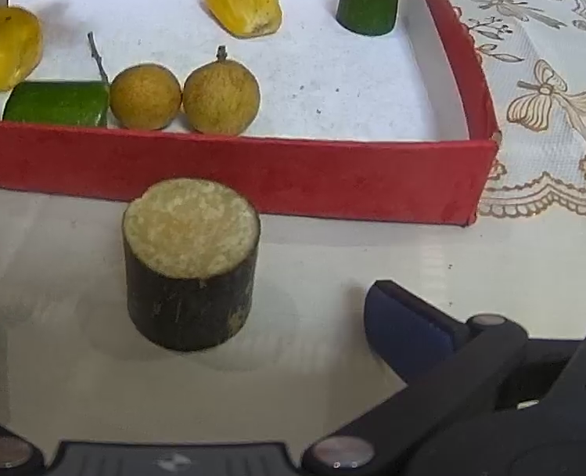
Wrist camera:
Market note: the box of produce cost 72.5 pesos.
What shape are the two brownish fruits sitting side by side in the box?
Round
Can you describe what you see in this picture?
A dark-skinned cut vegetable piece stands on a pale surface in front of your gripper, with a red-walled box behind it holding round brown fruits and some green and yellow produce.
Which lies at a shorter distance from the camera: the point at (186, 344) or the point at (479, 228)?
The point at (186, 344) is closer to the camera.
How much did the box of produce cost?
72.5 pesos
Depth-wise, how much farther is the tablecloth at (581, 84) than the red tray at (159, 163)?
About 4.1 inches.
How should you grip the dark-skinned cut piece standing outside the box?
Gently, by its sides
